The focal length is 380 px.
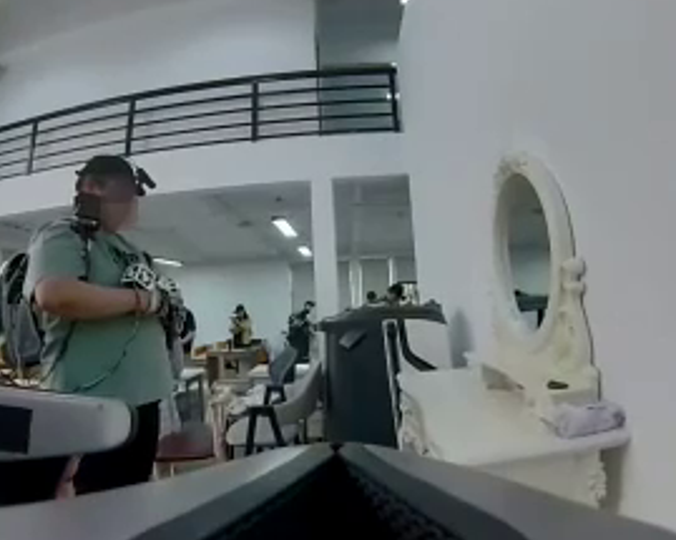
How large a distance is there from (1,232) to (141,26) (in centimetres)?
382.2

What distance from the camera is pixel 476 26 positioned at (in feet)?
4.981

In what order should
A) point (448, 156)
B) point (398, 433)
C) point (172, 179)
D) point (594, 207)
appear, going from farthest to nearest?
point (172, 179)
point (448, 156)
point (398, 433)
point (594, 207)

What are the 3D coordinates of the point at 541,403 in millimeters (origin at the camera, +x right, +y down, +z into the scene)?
(541, 356, 908)

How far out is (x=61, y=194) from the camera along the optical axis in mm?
3907

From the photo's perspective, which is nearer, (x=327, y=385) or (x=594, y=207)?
(x=594, y=207)

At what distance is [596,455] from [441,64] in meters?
2.231

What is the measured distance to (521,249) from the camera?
1397 millimetres

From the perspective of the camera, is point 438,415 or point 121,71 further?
point 121,71

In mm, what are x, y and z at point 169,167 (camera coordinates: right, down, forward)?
(-1799, -1100, 3812)

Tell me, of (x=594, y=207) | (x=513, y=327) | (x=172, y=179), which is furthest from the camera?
(x=172, y=179)

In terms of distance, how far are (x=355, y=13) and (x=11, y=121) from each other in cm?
488.9

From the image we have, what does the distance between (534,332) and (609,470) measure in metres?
0.569

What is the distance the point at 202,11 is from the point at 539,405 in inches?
206.29

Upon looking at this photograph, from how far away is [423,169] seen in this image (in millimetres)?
2869

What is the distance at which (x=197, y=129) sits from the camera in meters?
3.908

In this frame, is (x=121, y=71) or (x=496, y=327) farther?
(x=121, y=71)

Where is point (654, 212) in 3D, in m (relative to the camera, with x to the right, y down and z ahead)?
(0.665, -0.123, 0.655)

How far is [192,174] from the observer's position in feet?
12.424

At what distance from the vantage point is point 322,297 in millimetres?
3641

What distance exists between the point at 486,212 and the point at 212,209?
3.577 m

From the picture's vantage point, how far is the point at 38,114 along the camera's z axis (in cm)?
408.8

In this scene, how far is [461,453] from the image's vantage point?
0.790 metres
